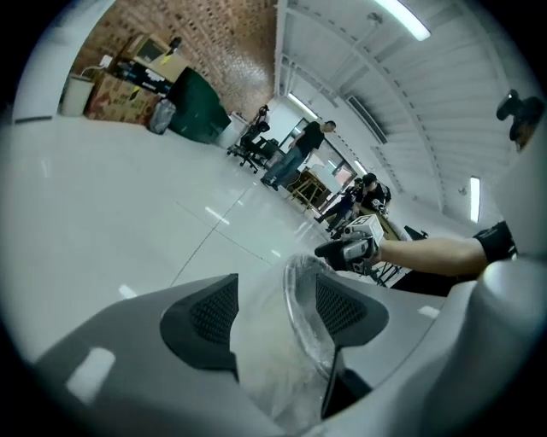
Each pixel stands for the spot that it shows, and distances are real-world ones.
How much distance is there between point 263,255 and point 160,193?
0.591 m

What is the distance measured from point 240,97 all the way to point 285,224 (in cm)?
319.0

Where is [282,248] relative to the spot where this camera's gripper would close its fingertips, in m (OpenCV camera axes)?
(0.042, 0.182, 0.763)

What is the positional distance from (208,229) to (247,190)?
87.2cm

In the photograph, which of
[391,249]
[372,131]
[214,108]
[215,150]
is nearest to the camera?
[391,249]

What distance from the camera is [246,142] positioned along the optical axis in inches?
85.35

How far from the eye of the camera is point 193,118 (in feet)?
3.723

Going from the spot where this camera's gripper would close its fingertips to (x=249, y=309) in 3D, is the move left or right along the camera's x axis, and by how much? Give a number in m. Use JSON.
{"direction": "left", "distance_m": 0.093}

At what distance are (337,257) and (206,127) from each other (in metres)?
1.984

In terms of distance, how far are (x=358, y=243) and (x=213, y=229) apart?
565 mm

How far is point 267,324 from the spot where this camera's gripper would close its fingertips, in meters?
0.409

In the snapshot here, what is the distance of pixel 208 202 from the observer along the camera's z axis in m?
0.689

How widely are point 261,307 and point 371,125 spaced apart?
382.7cm

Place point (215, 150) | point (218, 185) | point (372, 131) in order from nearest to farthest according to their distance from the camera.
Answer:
point (218, 185) < point (215, 150) < point (372, 131)

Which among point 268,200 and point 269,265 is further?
point 268,200

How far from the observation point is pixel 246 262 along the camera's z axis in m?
0.546

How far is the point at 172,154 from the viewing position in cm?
76.6

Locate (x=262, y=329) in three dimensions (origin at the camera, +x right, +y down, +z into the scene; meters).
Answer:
(-0.040, 0.373, 0.338)

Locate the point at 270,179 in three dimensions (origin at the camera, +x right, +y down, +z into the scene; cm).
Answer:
(-9.0, -67.0, 239.4)

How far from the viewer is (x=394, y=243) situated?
30.3 centimetres

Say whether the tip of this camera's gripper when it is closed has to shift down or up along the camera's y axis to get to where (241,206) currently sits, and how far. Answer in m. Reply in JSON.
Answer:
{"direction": "up", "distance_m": 0.113}

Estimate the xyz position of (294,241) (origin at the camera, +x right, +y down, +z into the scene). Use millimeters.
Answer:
(173, 237, 1140)

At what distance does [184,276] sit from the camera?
31.2 centimetres

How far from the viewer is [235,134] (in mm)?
2358

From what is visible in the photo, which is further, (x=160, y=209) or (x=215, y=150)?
(x=215, y=150)

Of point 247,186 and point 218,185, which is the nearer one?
point 218,185

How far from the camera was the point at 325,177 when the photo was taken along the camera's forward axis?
241.9 cm
